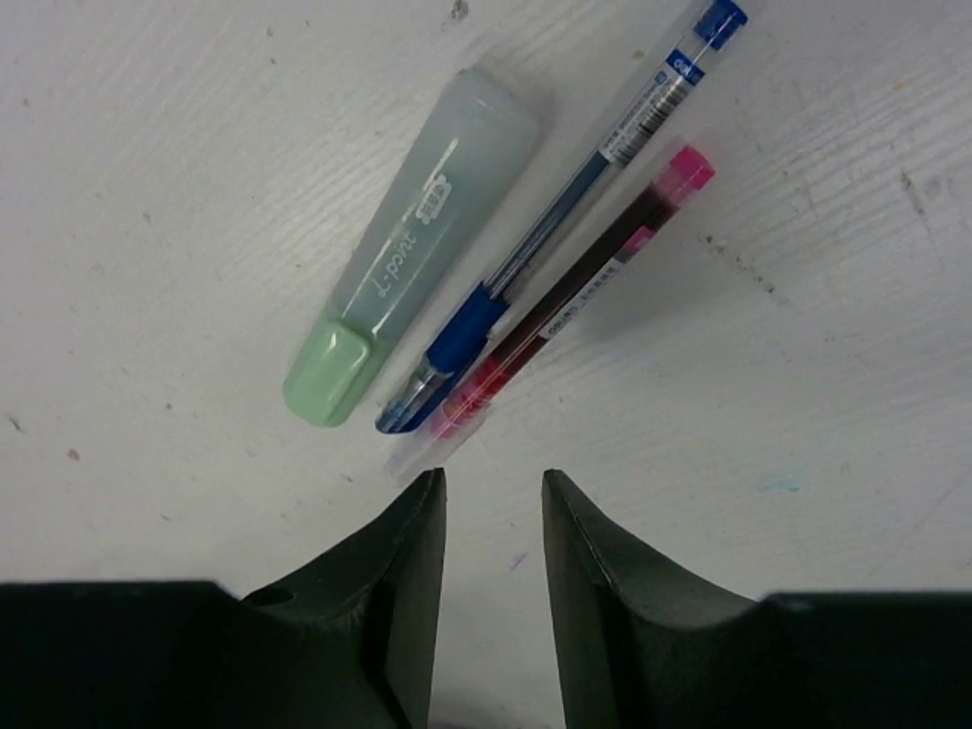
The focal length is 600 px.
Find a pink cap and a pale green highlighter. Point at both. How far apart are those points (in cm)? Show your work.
Pink cap: pixel (690, 170), depth ≈ 13.6 cm
Pale green highlighter: pixel (474, 145), depth ≈ 13.6 cm
Offset across the image ≈ 5.0 cm
Depth offset = 13.6 - 13.6 = 0.0 cm
Straight-line distance = √(offset across the image² + depth offset²) = √(5.0² + 0.0²) = 5.0 cm
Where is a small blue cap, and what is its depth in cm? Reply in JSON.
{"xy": [723, 26], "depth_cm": 11.8}
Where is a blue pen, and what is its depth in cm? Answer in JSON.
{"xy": [457, 348], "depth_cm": 17.3}
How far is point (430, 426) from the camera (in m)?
0.20
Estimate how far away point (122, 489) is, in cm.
26.6
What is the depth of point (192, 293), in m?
0.20
